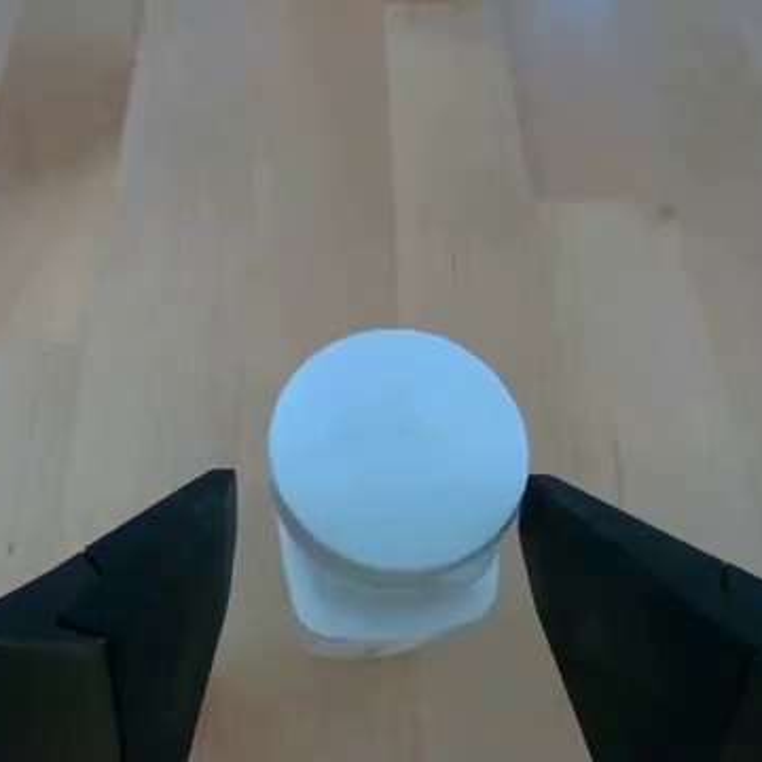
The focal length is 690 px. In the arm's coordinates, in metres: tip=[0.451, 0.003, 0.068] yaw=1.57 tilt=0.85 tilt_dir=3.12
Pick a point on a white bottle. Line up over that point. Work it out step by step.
White bottle: at (394, 443)
Going straight down, the gripper lands at: (382, 506)
Gap right in the image ≈ 0.001 m
Gap up in the image ≈ 0.006 m
Image right, in the arm's axes = (cos(yaw), sin(yaw)) = (cos(1.57), sin(1.57)) = (0.001, 1.000)
Image up, in the arm's axes = (-sin(yaw), cos(yaw)) = (-1.000, 0.001)
Move = gap right × image right + gap up × image up = 0.001 × (0.001, 1.000) + 0.006 × (-1.000, 0.001) = (-0.006, 0.001) m
New position = tip + move = (0.451, 0.003) + (-0.006, 0.001) = (0.445, 0.004) m
Length of the move = √((-0.006)² + 0.001²) = 0.006 m
Lined up to begin with (within 0.02 m)? 0.006 < 0.02, so yes
